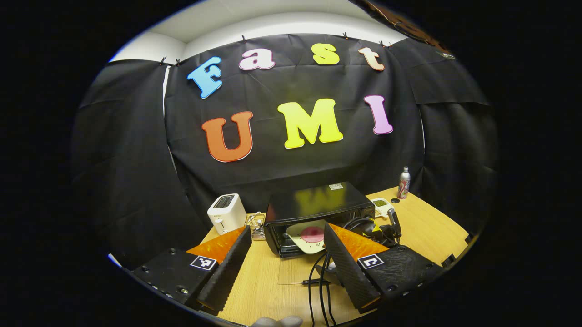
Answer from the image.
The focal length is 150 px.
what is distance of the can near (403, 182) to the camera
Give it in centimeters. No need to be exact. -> 52cm or so.
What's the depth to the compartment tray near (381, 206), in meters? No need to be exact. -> Roughly 0.53m from the viewpoint.
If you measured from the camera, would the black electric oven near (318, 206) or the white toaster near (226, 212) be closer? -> The black electric oven, I think.
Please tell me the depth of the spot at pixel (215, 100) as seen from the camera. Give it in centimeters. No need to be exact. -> The camera is 66cm from the spot at pixel (215, 100).
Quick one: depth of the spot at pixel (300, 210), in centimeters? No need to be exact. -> 40cm.
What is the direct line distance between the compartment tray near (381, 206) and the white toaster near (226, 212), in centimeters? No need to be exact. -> I'd say 65cm.
